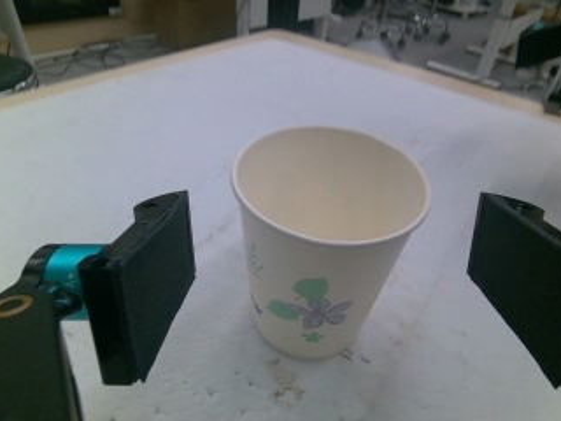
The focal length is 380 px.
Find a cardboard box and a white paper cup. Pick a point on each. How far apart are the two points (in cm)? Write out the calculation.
Cardboard box: pixel (193, 21), depth ≈ 234.8 cm
White paper cup: pixel (332, 188), depth ≈ 17.1 cm
Difference across the image ≈ 133.4 cm
Depth difference = 234.8 - 17.1 = 217.7 cm
Total distance = √(difference across the image² + depth difference²) = √(133.4² + 217.7²) = 255.3 cm
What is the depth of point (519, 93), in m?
2.295
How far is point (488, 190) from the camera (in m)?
0.288
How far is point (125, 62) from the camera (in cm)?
219.4
